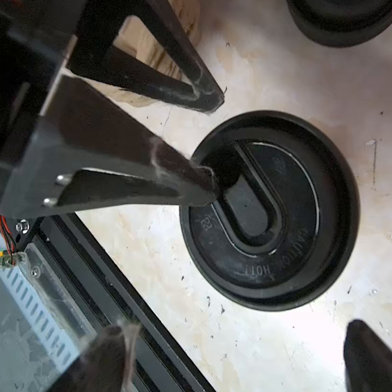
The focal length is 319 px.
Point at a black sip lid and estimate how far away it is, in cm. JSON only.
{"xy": [271, 210], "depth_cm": 13.7}
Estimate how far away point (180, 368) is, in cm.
29.0
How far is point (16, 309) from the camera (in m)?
0.374
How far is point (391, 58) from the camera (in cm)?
23.2
